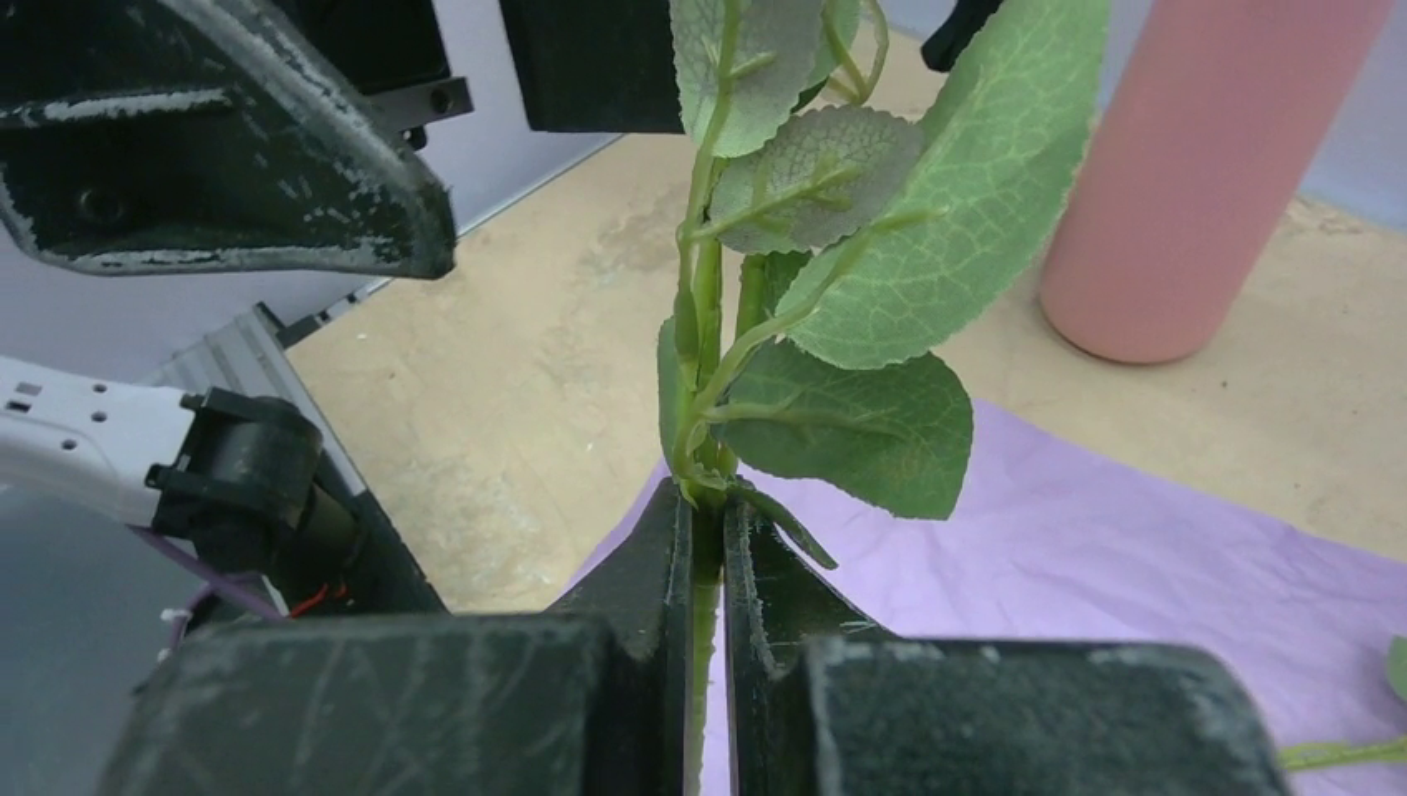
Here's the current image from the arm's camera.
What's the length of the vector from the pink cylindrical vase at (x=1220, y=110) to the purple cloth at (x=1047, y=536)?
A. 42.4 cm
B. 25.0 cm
B.
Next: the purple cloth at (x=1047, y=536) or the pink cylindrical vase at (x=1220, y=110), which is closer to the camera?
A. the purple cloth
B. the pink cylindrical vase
B.
